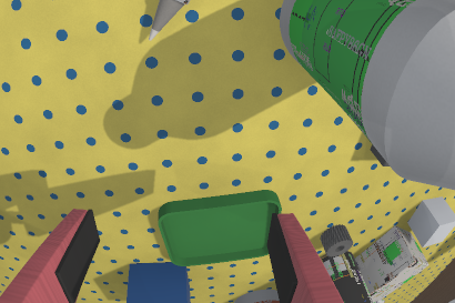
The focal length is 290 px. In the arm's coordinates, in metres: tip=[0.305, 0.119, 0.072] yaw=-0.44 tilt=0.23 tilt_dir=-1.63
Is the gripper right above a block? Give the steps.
Block: pixel (159, 298)
Going straight down, the gripper lands at: (179, 132)
Gap right in the picture ~ -0.026 m
Gap up in the picture ~ -0.144 m
Picture right, in the arm's axes = (cos(yaw), sin(yaw)) = (cos(-0.44), sin(-0.44)) = (0.905, -0.426)
Picture up, in the arm's axes = (-sin(yaw), cos(yaw)) = (0.426, 0.905)
Move = gap right * picture right + gap up * picture up = -0.026 * (0.905, -0.426) + (-0.144) * (0.426, 0.905) = (-0.085, -0.119) m
Target = tip + move = (0.305, 0.119) + (-0.085, -0.119) = (0.220, 0.000) m
Distance to move = sqrt((-0.085)**2 + (-0.119)**2) = 0.146 m
Lined up (within 0.02 m)? 0.146 >= 0.02, so no
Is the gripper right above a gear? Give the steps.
Gear: pixel (336, 239)
Going straight down, the gripper lands at: (179, 132)
Gap right in the picture ~ 0.135 m
Gap up in the picture ~ -0.110 m
Picture right, in the arm's axes = (cos(yaw), sin(yaw)) = (cos(-0.44), sin(-0.44)) = (0.905, -0.426)
Picture up, in the arm's axes = (-sin(yaw), cos(yaw)) = (0.426, 0.905)
Move = gap right * picture right + gap up * picture up = 0.135 * (0.905, -0.426) + (-0.110) * (0.426, 0.905) = (0.075, -0.157) m
Target = tip + move = (0.305, 0.119) + (0.075, -0.157) = (0.380, -0.038) m
Distance to move = sqrt(0.075**2 + (-0.157)**2) = 0.174 m
Lined up (within 0.02 m)? 0.174 >= 0.02, so no
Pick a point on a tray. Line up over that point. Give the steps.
Tray: pixel (218, 228)
Going straight down, the gripper lands at: (179, 132)
Gap right in the picture ~ 0.027 m
Gap up in the picture ~ -0.090 m
Picture right, in the arm's axes = (cos(yaw), sin(yaw)) = (cos(-0.44), sin(-0.44)) = (0.905, -0.426)
Picture up, in the arm's axes = (-sin(yaw), cos(yaw)) = (0.426, 0.905)
Move = gap right * picture right + gap up * picture up = 0.027 * (0.905, -0.426) + (-0.090) * (0.426, 0.905) = (-0.014, -0.093) m
Target = tip + move = (0.305, 0.119) + (-0.014, -0.093) = (0.291, 0.026) m
Distance to move = sqrt((-0.014)**2 + (-0.093)**2) = 0.094 m
Lined up before the move (within 0.02 m)? 0.094 >= 0.02, so no
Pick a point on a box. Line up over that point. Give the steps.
Box: pixel (391, 262)
Going straight down, the gripper lands at: (179, 132)
Gap right in the picture ~ 0.212 m
Gap up in the picture ~ -0.148 m
Picture right, in the arm's axes = (cos(yaw), sin(yaw)) = (cos(-0.44), sin(-0.44)) = (0.905, -0.426)
Picture up, in the arm's axes = (-sin(yaw), cos(yaw)) = (0.426, 0.905)
Move = gap right * picture right + gap up * picture up = 0.212 * (0.905, -0.426) + (-0.148) * (0.426, 0.905) = (0.129, -0.224) m
Target = tip + move = (0.305, 0.119) + (0.129, -0.224) = (0.434, -0.105) m
Distance to move = sqrt(0.129**2 + (-0.224)**2) = 0.258 m
Lined up before the move (within 0.02 m)? 0.258 >= 0.02, so no
